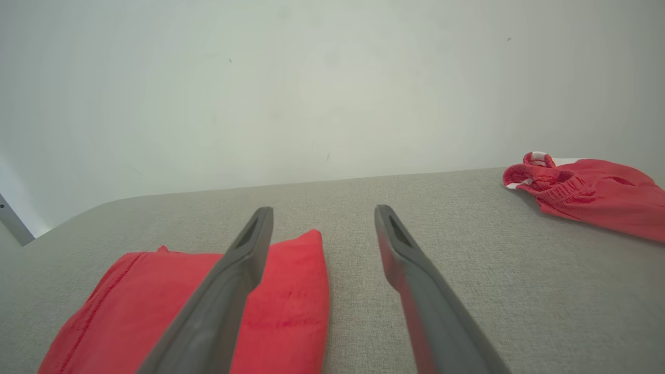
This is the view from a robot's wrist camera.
Operator: distance from camera to the crumpled garment at pixel <581, 189>?
Robot: 10.3 inches
Operator: How far is the folded garment at pixel <290, 311> away from the spot at pixel <45, 194>?
Robot: 44.6 inches
Operator: Depth-wise, the folded garment at pixel <290, 311> or the spot at pixel <435, 181>: which comes first?
Robot: The folded garment at pixel <290, 311>
